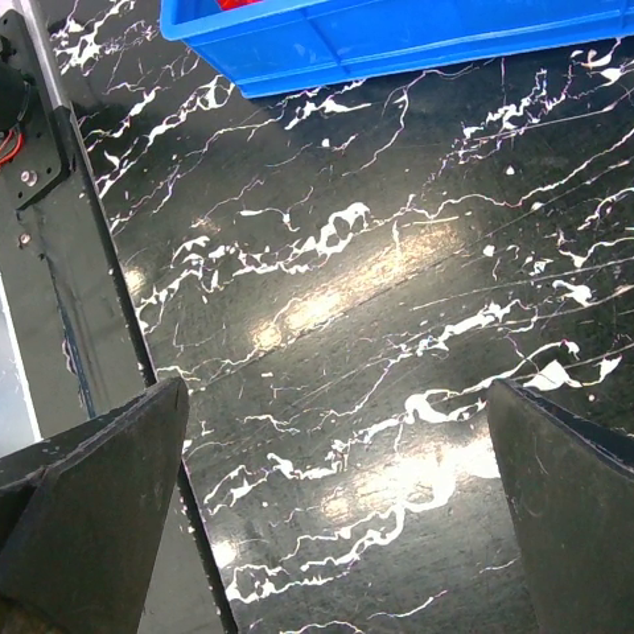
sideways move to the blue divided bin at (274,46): left 3.9 cm
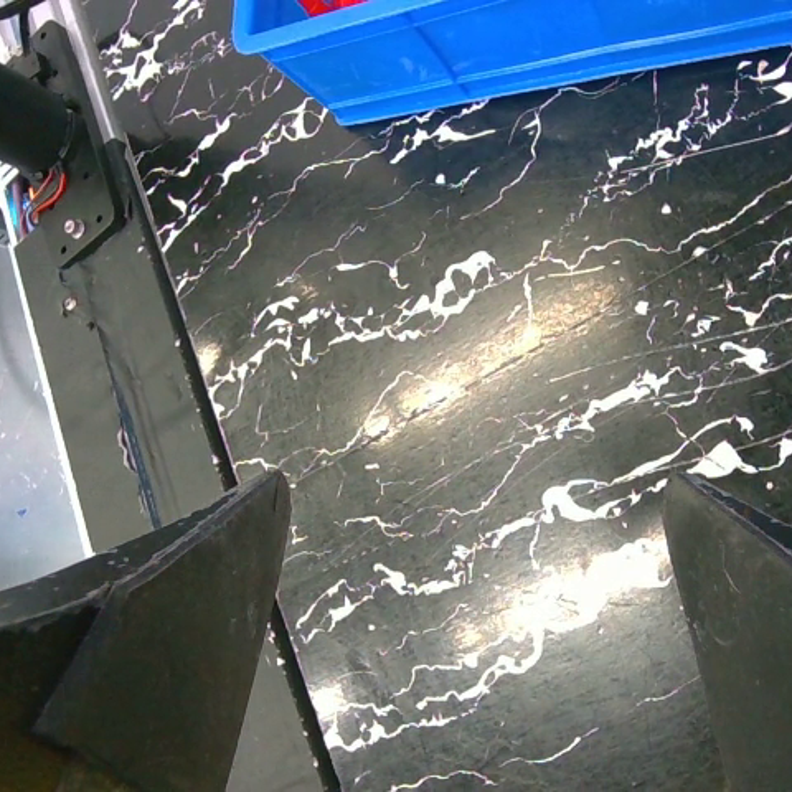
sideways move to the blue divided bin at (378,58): left 4.8 cm
